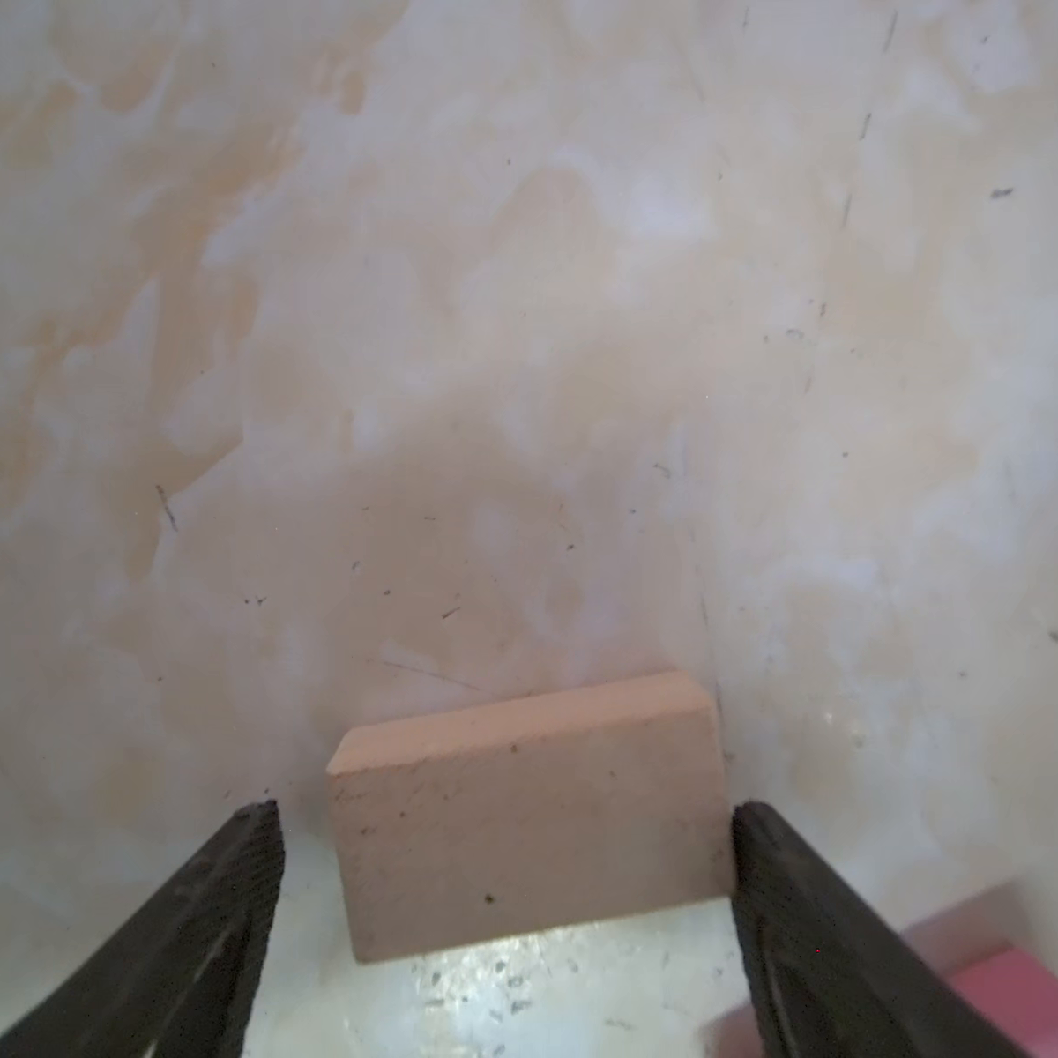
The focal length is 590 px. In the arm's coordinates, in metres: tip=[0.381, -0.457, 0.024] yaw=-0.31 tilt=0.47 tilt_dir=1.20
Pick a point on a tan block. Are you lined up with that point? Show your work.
Tan block: at (526, 823)
Going straight down, the gripper lands at: (495, 842)
Gap right in the picture ≈ 0.004 m
Gap up in the picture ≈ 0.010 m
Picture right, in the arm's axes = (cos(yaw), sin(yaw)) = (cos(-0.31), sin(-0.31)) = (0.952, -0.305)
Picture up, in the arm's axes = (-sin(yaw), cos(yaw)) = (0.305, 0.952)
Move = gap right × picture right + gap up × picture up = 0.004 × (0.952, -0.305) + 0.010 × (0.305, 0.952) = (0.007, 0.008) m
New position = tip + move = (0.381, -0.457) + (0.007, 0.008) = (0.388, -0.449) m
Length of the move = √(0.007² + 0.008²) = 0.011 m
Lined up (within 0.02 m)? 0.011 < 0.02, so yes
